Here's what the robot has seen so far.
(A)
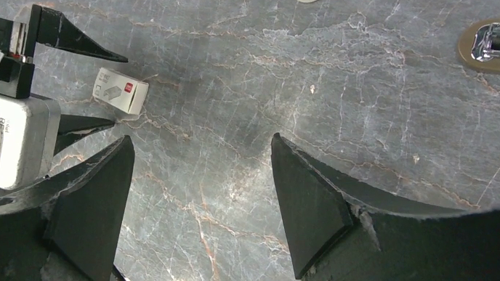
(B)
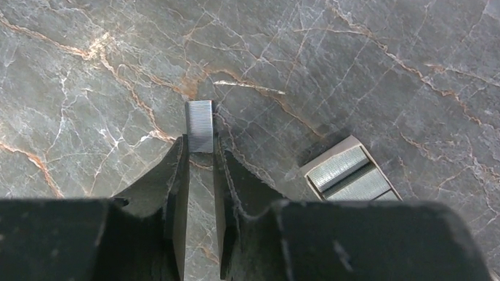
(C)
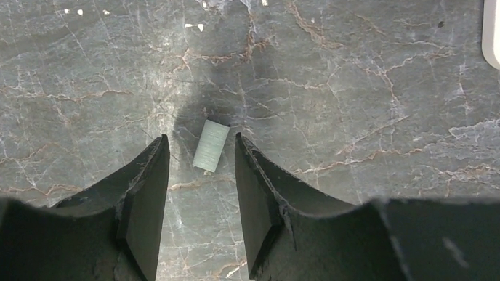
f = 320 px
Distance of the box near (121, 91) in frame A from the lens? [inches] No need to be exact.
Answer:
11 in.
